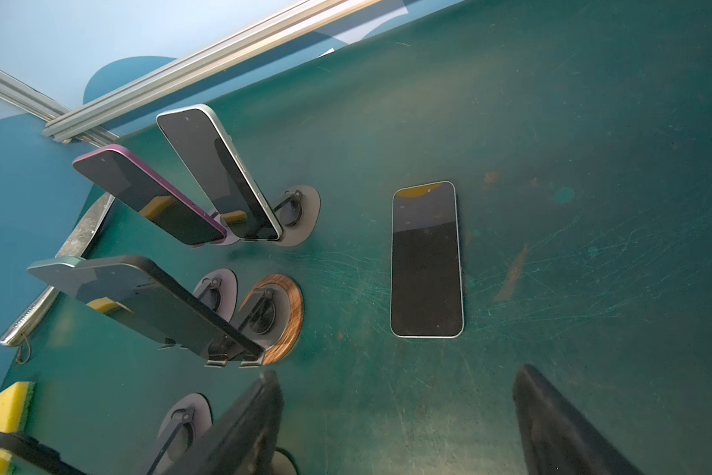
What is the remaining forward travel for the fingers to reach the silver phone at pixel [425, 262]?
Approx. 18.0 cm.
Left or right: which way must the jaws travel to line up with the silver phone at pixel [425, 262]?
Pretty sure it's right.
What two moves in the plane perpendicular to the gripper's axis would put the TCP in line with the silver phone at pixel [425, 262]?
Go 3.6 cm right and 8.1 cm down.
